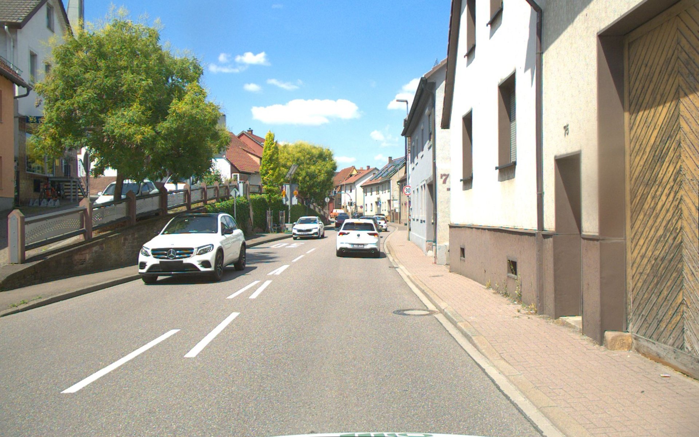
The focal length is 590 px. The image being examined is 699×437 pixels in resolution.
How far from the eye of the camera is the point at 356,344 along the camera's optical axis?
23.7 feet

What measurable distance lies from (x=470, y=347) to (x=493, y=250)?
188 inches

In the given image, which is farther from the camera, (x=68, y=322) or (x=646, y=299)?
(x=68, y=322)

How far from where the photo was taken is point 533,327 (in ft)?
25.5

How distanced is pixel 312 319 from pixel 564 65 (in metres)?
5.03

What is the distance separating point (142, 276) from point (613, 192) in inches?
494

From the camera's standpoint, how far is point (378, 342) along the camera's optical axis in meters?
7.42

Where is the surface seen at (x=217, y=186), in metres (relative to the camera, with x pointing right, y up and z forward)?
(-7.51, 1.45, 31.97)

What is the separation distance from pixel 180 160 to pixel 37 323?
11999 millimetres

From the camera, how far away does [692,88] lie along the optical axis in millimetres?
5550

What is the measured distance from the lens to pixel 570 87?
7.60 meters

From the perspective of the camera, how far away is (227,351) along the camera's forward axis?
22.3ft

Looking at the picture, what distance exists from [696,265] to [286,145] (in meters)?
59.2

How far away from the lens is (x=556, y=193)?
8.26m

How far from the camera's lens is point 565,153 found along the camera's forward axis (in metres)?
7.83

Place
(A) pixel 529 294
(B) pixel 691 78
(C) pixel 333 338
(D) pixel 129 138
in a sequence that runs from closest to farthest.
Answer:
1. (B) pixel 691 78
2. (C) pixel 333 338
3. (A) pixel 529 294
4. (D) pixel 129 138

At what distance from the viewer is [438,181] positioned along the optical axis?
19.8 m

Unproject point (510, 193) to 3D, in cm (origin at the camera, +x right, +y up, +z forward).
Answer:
(280, 37, 1058)

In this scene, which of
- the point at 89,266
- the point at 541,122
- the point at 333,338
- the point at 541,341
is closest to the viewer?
the point at 541,341

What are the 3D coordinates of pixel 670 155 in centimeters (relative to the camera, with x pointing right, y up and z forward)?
(318, 57, 593)

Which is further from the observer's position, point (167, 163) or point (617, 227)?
point (167, 163)

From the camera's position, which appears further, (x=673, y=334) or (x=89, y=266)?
(x=89, y=266)

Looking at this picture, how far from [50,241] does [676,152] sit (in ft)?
45.2
